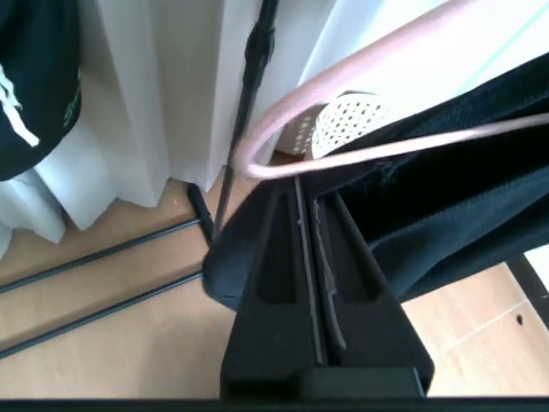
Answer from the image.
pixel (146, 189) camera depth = 104.5 centimetres
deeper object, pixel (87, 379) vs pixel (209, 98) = pixel (87, 379)
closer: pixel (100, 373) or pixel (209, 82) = pixel (209, 82)
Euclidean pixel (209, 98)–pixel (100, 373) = 74.4 centimetres
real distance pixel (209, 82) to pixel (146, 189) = 41.7 centimetres
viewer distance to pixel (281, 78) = 86.3 centimetres
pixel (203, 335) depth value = 104.5 centimetres
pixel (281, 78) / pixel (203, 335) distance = 71.9 centimetres
